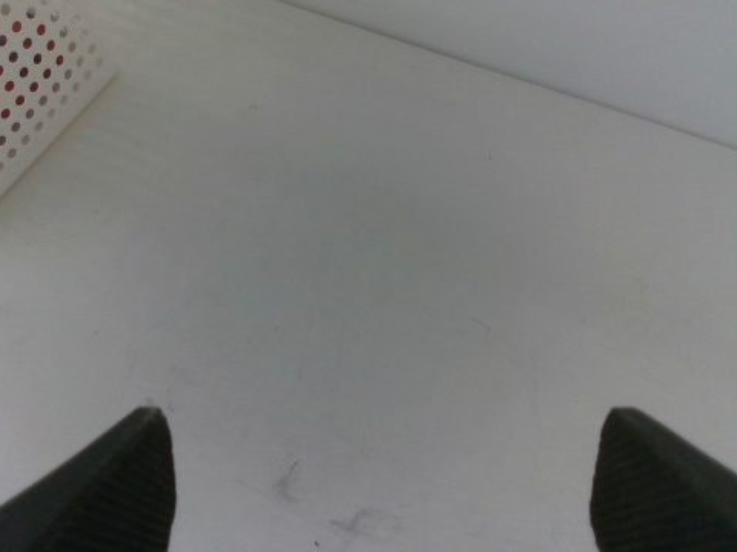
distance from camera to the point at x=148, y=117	58.2 cm
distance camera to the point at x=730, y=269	47.7 cm
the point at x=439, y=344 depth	46.3 cm
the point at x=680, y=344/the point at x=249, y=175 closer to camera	the point at x=680, y=344
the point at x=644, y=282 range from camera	47.6 cm
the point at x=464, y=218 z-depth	51.1 cm
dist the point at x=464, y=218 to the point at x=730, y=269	17.8 cm
